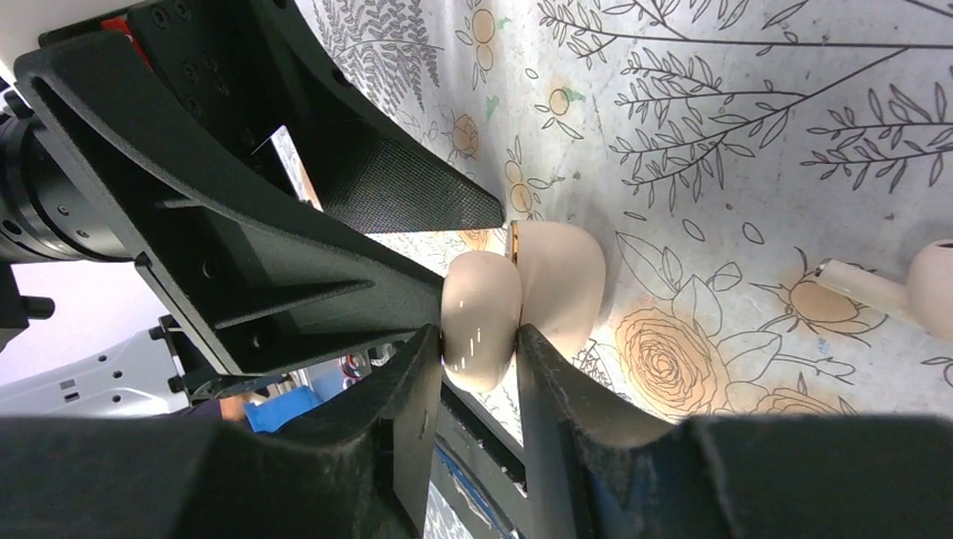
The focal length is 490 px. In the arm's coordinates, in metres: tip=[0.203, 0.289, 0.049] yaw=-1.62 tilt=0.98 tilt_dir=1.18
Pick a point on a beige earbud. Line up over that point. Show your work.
Beige earbud: at (918, 302)
Going straight down, the gripper lands at: (582, 285)
Offset right in the picture ≈ 0.083 m
Offset up in the picture ≈ 0.047 m (measured in the arm's xy plane; from this camera angle, the point appears below the landing spot)
Picture right, in the arm's axes = (cos(yaw), sin(yaw)) = (cos(-1.62), sin(-1.62)) = (-0.049, -0.999)
Picture up, in the arm's axes = (-sin(yaw), cos(yaw)) = (0.999, -0.049)
Move = offset right × picture right + offset up × picture up = 0.083 × (-0.049, -0.999) + 0.047 × (0.999, -0.049) = (0.043, -0.085) m
Goal = tip + move = (0.203, 0.289) + (0.043, -0.085) = (0.246, 0.204) m
Length of the move = √(0.043² + (-0.085)²) = 0.095 m
Already lined up (within 0.02 m)? 0.095 ≥ 0.02, so no
